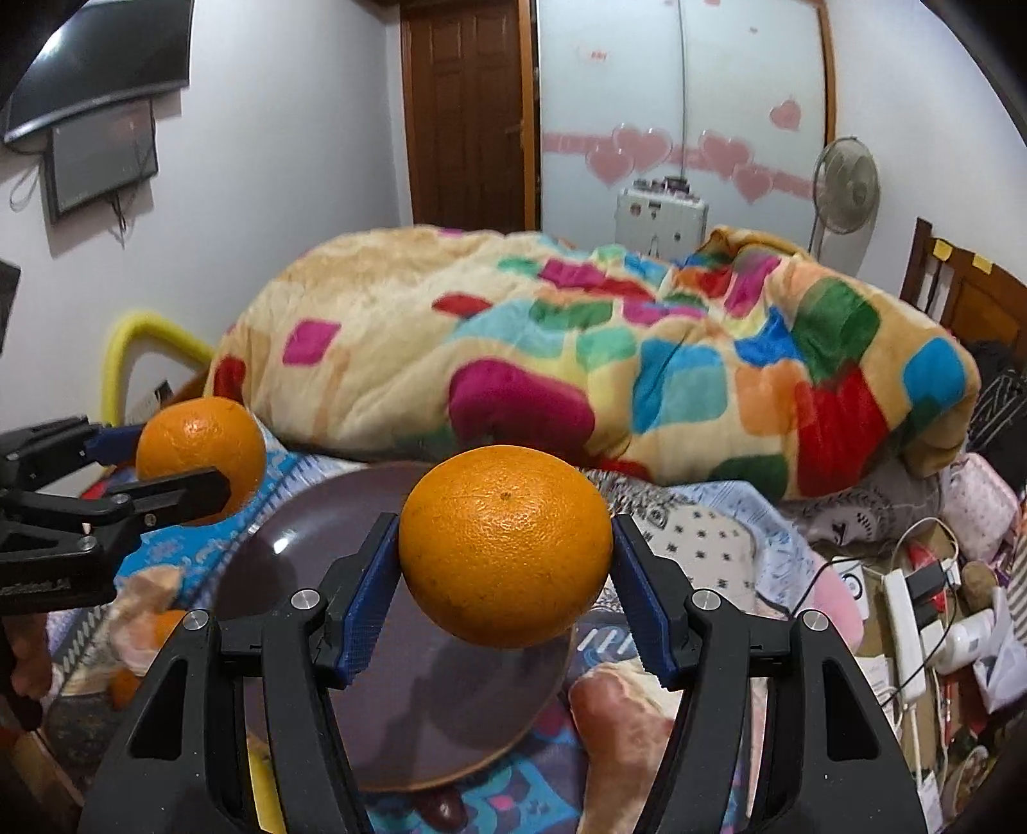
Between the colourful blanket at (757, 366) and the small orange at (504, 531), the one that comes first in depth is the small orange.
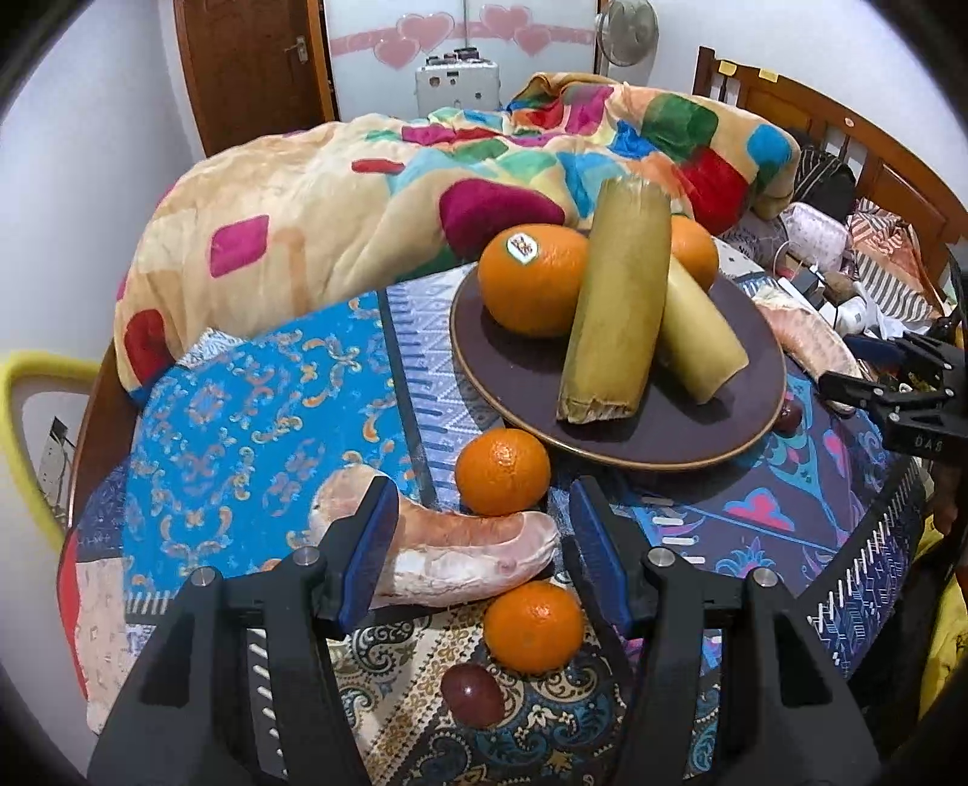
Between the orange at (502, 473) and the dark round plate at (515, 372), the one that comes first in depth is the orange.
